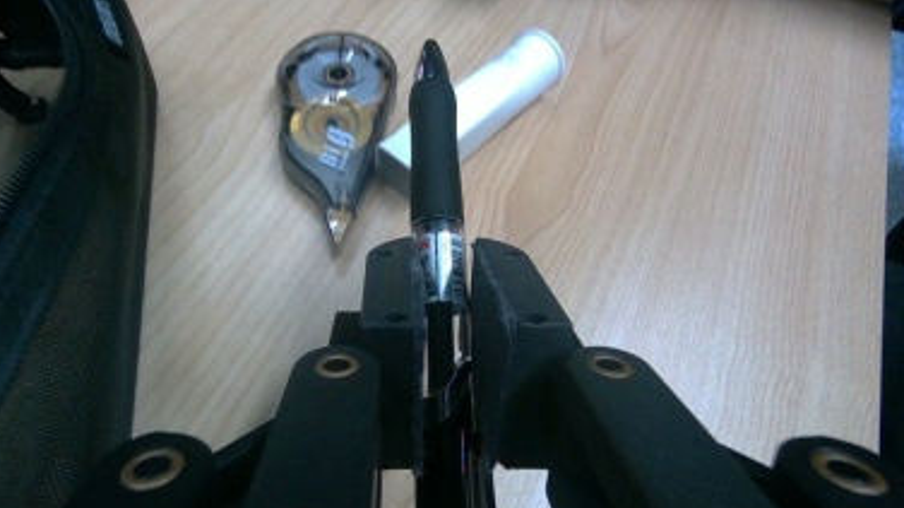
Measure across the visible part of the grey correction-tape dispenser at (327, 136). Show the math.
Real span: about 3.7 cm
Edges: (281, 123), (374, 150)
Apparent span = sqrt((374 - 281)^2 + (150 - 123)^2) = 97 px
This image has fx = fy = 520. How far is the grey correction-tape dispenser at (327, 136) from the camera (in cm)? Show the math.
Distance from the camera = focal length * real span / apparent span = 520 * 3.7 / 97 = 19.8 cm
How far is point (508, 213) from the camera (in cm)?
19.8
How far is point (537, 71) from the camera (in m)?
0.209
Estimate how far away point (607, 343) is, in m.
0.174
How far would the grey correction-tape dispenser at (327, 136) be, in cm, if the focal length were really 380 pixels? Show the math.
Distance from the camera = focal length * real span / apparent span = 380 * 3.7 / 97 = 14.5 cm
